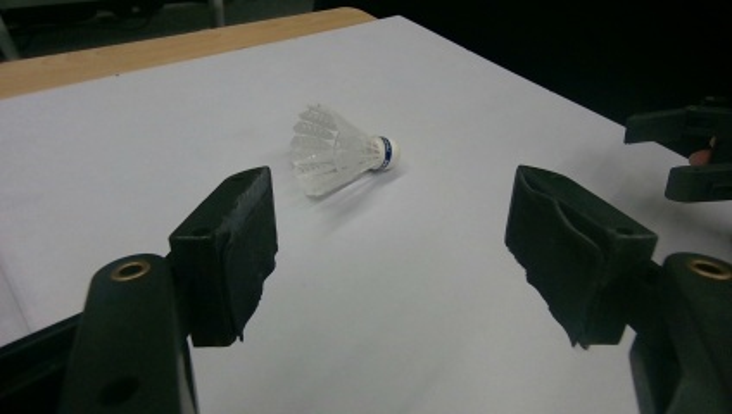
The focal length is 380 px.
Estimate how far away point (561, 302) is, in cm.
8.3
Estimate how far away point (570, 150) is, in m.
0.382
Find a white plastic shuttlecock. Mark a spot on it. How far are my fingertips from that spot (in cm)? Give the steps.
Where the fingertips would meet: pixel (399, 213), depth ≈ 11.2 cm
White plastic shuttlecock: pixel (332, 171), depth ≈ 28.6 cm
Forward = object depth − fingertip depth = 28.6 − 11.2 = 17.4 cm
Right of the fingertips ≈ -3.6 cm
Down from the fingertips ≈ -2.9 cm
Distance = √(forward² + right² + down²) = √(17.4² + (-3.6)² + (-2.9)²) = 18.0 cm
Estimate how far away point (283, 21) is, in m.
0.526
